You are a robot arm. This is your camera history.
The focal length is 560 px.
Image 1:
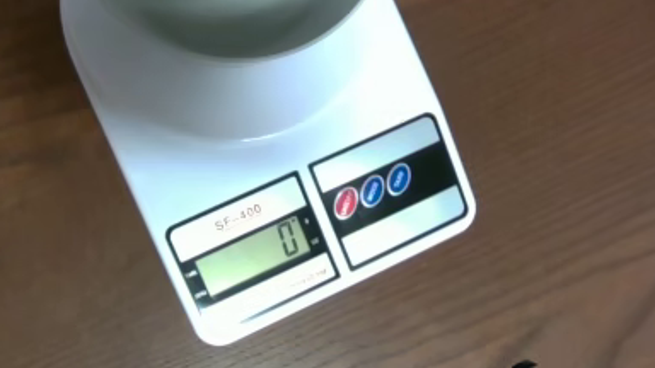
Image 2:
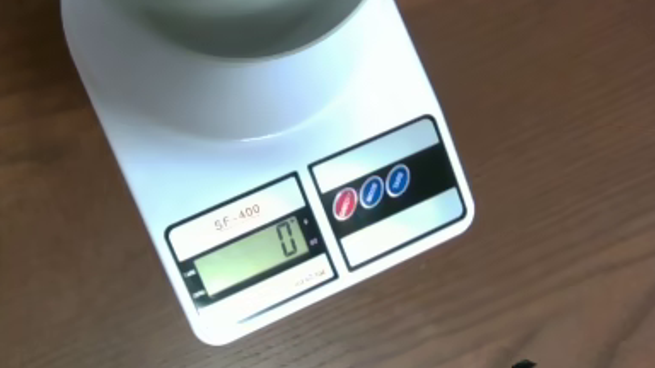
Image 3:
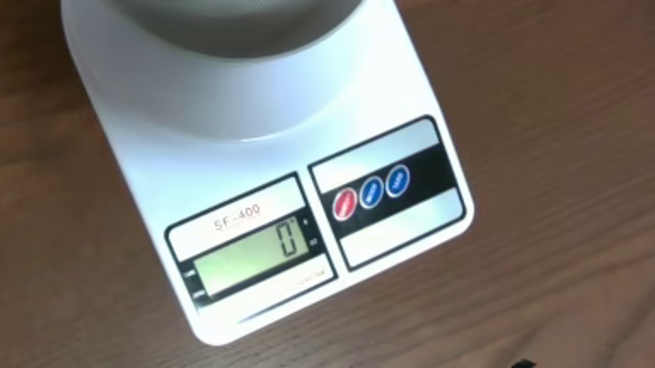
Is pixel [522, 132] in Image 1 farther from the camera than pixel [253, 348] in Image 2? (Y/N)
Y
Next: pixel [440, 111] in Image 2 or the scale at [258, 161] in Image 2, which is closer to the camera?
the scale at [258, 161] in Image 2
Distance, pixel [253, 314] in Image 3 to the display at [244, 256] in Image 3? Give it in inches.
1.1 inches
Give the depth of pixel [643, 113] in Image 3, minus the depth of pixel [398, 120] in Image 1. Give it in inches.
2.5 inches
